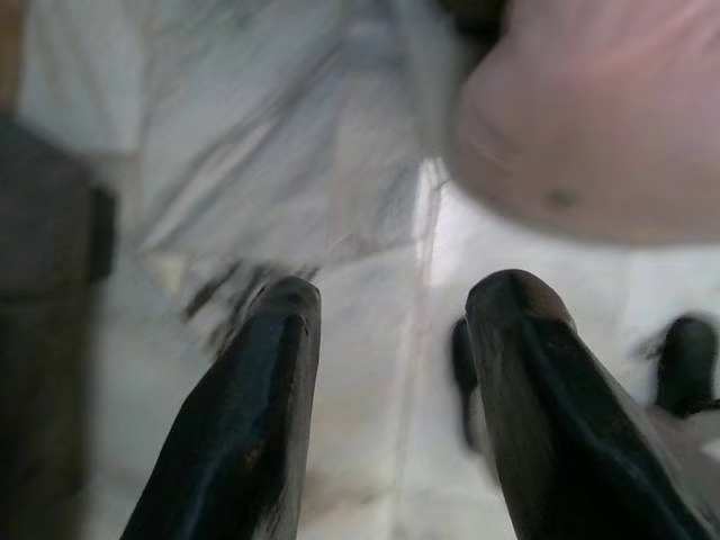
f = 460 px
- camera to point column 444, row 163 distance pls
I need it in millimeters.
= 605
- Checking: how far is point column 465, row 450 from my camera right now, in millimeters?
= 619
- I need to know if the pink pillow at column 596, row 114 is closer than 200 mm to the camera. (yes/no)
= No.
- How far apart, point to point, are the pink pillow at column 596, row 114 and point column 351, row 190, in millimeters?
= 320
- Which is the more faraway one, point column 315, row 519 or point column 101, row 399?
= point column 101, row 399
- Estimate the distance between the camera and point column 376, row 159. I need it in millimeters.
= 616
